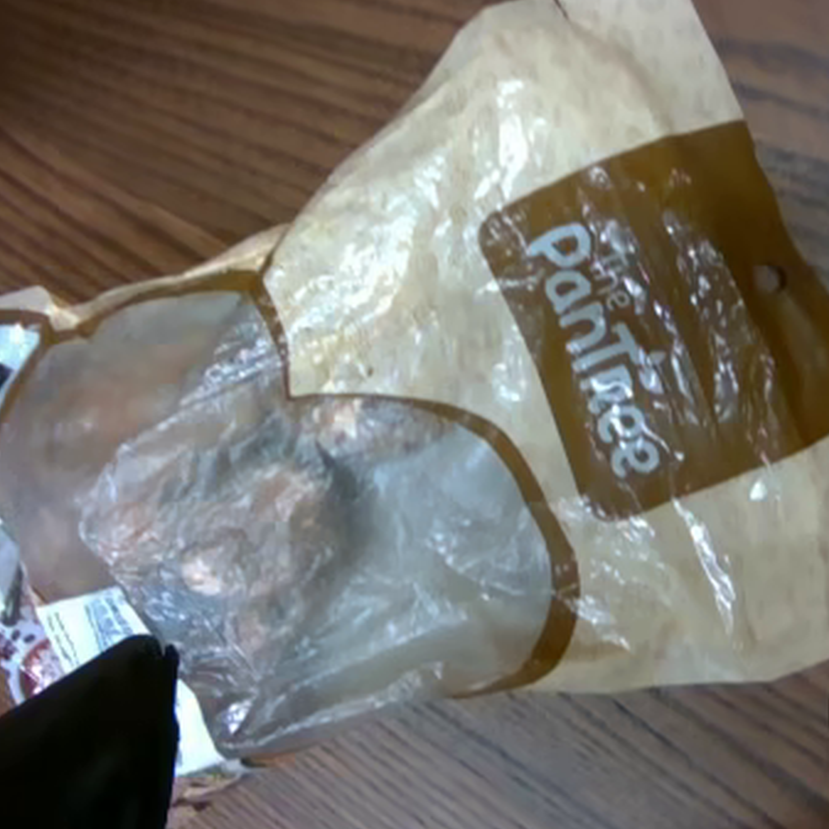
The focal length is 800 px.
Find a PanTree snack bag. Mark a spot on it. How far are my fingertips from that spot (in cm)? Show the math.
Where the fingertips would meet: pixel (522, 683), depth ≈ 9.5 cm
PanTree snack bag: pixel (458, 453), depth ≈ 17.2 cm
Forward = object depth − fingertip depth = 17.2 − 9.5 = 7.7 cm
Right of the fingertips ≈ -1.4 cm
Down from the fingertips ≈ -2.1 cm
Straight-line distance = √(forward² + right² + down²) = √(7.7² + (-1.4)² + (-2.1)²) = 8.1 cm
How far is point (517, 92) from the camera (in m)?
0.165
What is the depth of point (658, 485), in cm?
16.4
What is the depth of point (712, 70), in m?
0.173
